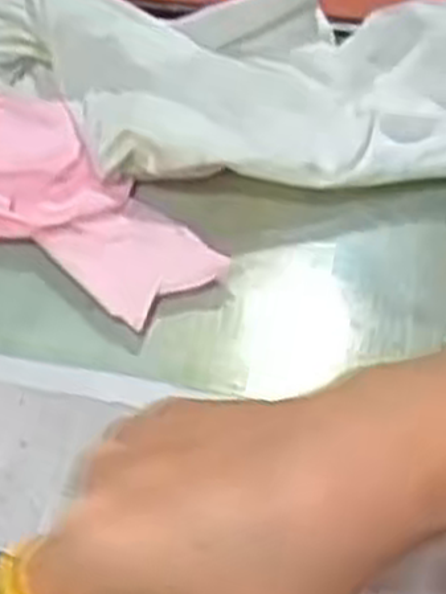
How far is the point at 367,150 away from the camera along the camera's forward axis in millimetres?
516

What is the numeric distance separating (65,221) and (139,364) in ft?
0.282

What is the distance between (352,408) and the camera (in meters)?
0.270

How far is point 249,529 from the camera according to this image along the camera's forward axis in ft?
0.810

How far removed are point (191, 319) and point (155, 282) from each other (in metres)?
0.023

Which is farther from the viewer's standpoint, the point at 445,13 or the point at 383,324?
the point at 445,13

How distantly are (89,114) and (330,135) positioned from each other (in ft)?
0.386

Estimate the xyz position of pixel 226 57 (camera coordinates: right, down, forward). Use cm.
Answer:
(0.2, -12.1, 53.6)

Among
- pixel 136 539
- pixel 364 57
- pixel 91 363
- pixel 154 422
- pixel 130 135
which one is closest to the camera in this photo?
pixel 136 539

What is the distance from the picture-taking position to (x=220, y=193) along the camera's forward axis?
1.637ft

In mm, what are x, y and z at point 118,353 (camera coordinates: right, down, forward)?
(-43, 23, 434)

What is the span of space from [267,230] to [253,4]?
0.410 ft

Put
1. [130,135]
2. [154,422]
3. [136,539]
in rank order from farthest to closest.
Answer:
[130,135] > [154,422] > [136,539]

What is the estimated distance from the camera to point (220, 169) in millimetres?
491

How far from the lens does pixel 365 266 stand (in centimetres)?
45.9

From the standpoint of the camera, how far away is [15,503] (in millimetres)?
378

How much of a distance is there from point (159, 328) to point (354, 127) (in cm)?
15.1

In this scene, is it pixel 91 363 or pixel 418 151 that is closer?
pixel 91 363

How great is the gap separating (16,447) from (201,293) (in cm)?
10.7

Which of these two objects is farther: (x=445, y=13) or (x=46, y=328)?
(x=445, y=13)

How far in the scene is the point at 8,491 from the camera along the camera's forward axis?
38.1 cm

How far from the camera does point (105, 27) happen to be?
0.532 metres

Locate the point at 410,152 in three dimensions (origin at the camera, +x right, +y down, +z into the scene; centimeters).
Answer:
(8.8, -6.8, 50.9)
